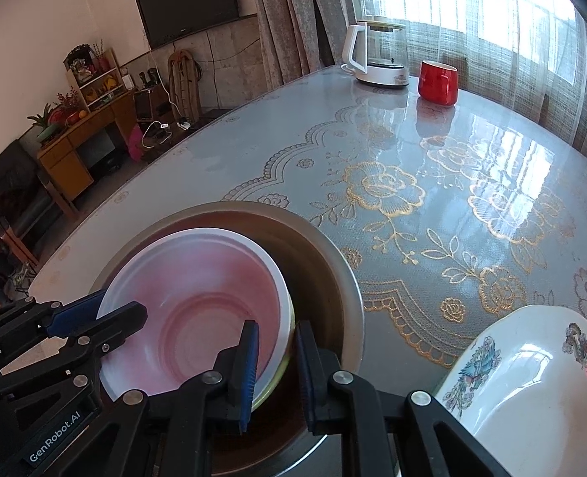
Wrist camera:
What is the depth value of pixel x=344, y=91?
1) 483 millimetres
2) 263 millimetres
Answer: 1
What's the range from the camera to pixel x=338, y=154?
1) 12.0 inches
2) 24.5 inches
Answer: 1
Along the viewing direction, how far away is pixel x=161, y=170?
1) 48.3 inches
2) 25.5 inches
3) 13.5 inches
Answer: 3
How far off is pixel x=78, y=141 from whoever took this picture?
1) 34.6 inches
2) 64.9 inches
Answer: 2
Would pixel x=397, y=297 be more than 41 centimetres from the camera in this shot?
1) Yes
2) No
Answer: 2
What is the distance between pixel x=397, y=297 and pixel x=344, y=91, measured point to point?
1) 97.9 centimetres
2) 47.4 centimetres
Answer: 2
